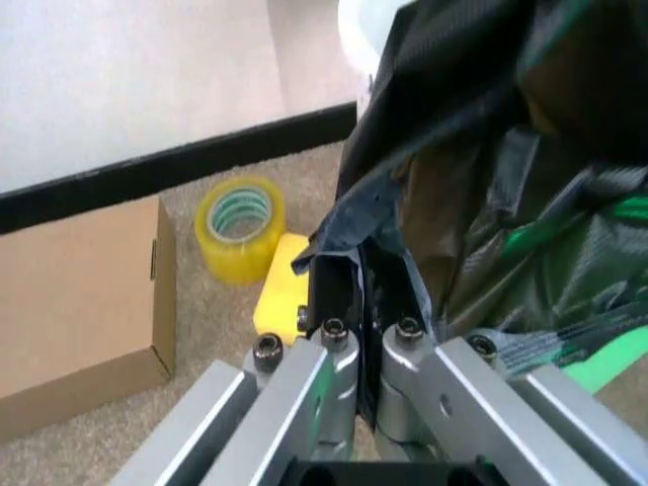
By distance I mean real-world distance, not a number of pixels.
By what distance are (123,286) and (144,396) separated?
94mm

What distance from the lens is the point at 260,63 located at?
0.484m

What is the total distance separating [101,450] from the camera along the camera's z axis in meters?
0.325

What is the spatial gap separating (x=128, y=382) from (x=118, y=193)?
273 mm

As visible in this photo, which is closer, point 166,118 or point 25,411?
point 25,411

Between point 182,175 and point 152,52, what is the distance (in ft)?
0.480

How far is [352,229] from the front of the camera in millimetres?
114

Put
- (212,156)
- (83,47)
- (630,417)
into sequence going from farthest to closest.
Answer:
(212,156), (83,47), (630,417)

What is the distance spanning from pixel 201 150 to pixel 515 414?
1.752ft

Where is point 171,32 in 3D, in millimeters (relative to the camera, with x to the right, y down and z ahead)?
(-200, -211, 429)

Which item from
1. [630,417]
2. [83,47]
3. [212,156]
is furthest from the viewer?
[212,156]

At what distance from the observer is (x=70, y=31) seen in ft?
1.302

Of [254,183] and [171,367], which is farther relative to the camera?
[254,183]

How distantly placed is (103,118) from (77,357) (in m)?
0.269

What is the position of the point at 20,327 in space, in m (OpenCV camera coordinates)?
(-0.312, 0.063, 0.335)

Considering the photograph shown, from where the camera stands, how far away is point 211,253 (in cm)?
41.4

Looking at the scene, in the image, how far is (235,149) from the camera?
0.540 meters

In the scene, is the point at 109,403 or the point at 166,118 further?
the point at 166,118

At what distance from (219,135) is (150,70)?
116 millimetres

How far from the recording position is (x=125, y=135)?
480 millimetres

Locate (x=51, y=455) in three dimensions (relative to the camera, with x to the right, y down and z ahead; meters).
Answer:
(-0.271, 0.156, 0.323)

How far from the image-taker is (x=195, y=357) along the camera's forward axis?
0.377 metres

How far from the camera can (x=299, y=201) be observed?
51.3 centimetres
